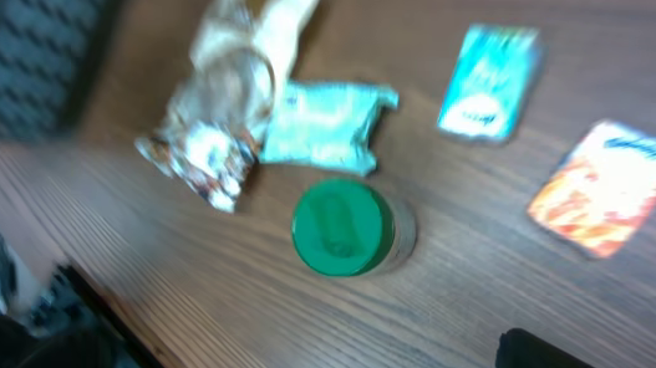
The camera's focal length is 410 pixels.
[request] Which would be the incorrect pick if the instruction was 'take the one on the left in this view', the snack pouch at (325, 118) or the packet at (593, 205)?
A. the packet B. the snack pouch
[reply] A.
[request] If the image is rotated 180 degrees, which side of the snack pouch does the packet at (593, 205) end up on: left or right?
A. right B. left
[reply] B.
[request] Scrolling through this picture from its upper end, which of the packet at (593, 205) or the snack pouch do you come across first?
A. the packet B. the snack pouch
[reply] B.
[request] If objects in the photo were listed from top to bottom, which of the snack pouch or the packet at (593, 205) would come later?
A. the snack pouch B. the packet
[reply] B.
